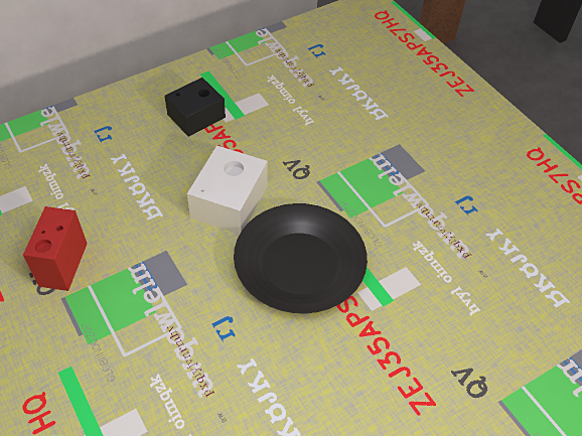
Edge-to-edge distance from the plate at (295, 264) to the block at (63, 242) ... 199 mm
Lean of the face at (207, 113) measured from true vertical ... 1°
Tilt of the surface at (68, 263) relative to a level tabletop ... 90°
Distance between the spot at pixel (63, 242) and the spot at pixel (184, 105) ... 297 mm
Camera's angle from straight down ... 38°
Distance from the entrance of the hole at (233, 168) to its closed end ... 11 mm
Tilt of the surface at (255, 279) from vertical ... 63°
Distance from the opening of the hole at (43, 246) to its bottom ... 7 mm
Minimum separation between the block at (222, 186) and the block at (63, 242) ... 141 mm
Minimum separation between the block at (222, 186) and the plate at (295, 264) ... 6 mm
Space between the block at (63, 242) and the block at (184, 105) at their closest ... 231 mm
